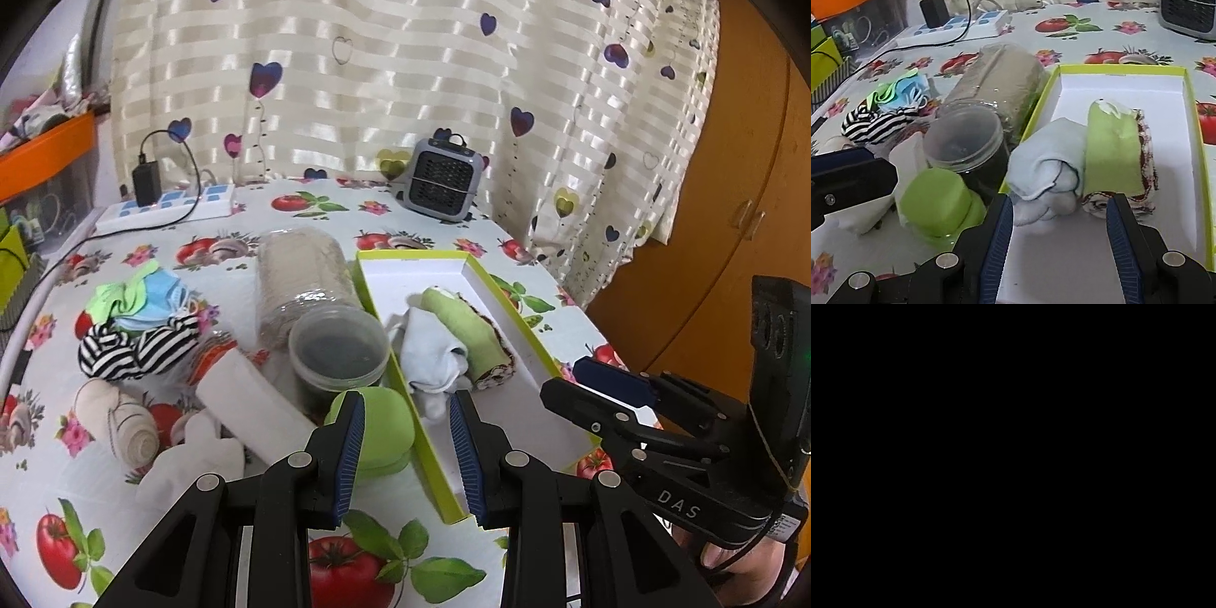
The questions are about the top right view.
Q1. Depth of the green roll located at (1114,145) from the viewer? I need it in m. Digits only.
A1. 0.228

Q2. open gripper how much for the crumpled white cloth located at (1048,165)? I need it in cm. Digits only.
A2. 5.6

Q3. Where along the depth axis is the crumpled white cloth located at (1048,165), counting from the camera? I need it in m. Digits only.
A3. 0.214

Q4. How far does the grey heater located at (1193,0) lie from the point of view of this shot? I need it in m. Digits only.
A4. 0.387

